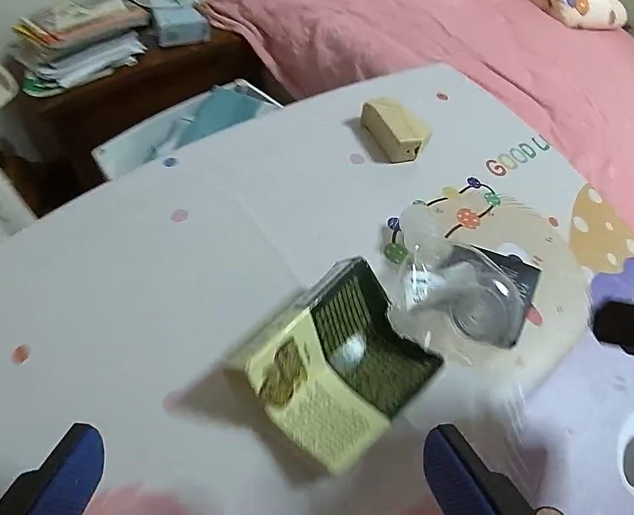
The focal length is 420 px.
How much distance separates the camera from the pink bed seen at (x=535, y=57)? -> Estimated at 83.8 cm.
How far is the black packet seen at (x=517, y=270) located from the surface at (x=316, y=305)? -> 16.3 cm
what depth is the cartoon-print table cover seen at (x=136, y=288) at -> Depth: 25.9 cm.
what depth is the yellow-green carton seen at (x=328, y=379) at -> Somewhere near 22.1 cm.
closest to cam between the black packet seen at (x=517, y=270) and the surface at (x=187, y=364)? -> The surface at (x=187, y=364).
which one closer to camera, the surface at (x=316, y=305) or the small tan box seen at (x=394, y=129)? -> The surface at (x=316, y=305) is in front.
